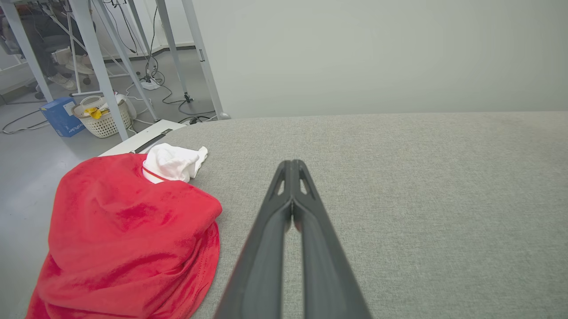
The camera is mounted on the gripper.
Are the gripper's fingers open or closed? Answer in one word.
Closed
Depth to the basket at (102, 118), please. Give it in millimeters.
Around 1001 mm.
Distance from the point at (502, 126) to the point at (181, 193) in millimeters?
Around 513 mm.
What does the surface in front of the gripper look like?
It is a flat, grey, finely speckled surface.
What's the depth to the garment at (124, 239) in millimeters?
Around 199 mm.
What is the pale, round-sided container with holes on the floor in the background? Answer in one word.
Basket
